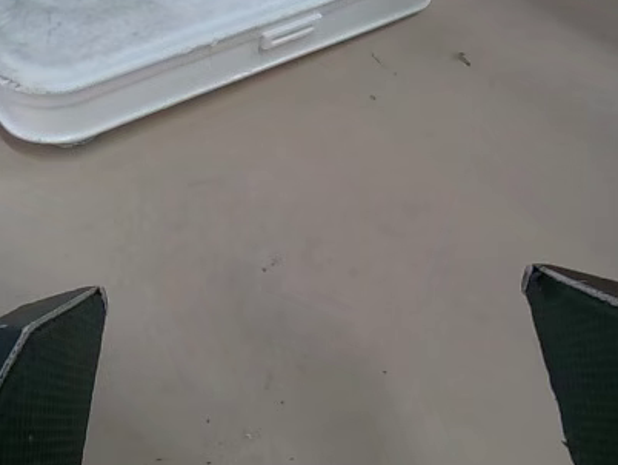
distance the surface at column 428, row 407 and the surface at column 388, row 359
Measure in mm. 15 mm
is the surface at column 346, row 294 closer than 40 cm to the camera yes
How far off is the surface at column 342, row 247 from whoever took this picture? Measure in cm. 17.9 cm
